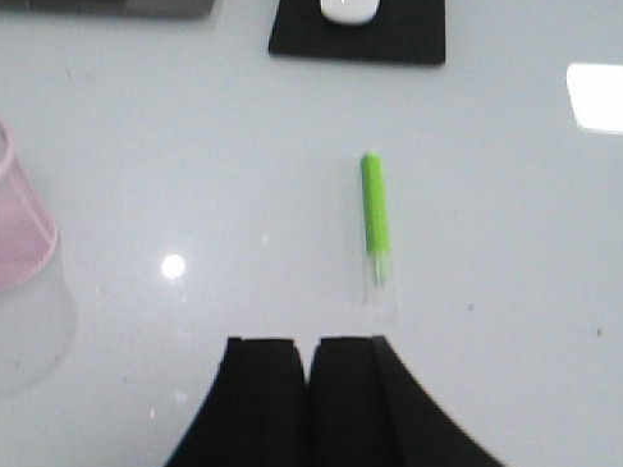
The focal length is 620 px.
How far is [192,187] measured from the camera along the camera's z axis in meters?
0.466

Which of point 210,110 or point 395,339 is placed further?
point 210,110

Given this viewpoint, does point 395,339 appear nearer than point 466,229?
Yes

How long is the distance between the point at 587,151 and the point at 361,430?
0.440 metres

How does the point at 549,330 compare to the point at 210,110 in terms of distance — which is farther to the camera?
the point at 210,110

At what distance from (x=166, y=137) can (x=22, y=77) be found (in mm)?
154

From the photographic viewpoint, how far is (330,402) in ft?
0.320

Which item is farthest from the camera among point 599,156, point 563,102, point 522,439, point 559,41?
point 559,41

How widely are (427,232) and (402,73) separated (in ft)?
0.534

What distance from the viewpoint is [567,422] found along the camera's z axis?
1.178ft

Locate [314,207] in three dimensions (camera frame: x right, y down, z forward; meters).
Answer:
(0.002, -0.019, 0.452)

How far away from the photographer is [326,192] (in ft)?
1.507

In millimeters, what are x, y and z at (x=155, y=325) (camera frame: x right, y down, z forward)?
(-100, 59, 402)

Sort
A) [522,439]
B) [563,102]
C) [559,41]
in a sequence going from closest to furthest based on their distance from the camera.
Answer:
[522,439]
[563,102]
[559,41]

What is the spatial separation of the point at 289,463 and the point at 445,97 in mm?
467

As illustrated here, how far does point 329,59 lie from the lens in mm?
538

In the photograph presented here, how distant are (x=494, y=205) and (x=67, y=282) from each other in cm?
30.0

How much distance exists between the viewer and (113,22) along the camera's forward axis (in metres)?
0.578

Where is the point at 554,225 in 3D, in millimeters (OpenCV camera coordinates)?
(168, -5, 435)

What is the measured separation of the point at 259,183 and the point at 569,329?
9.16 inches

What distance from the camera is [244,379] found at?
0.098 meters

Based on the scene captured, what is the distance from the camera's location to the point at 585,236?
1.411 feet

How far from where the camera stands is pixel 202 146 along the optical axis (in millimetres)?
489
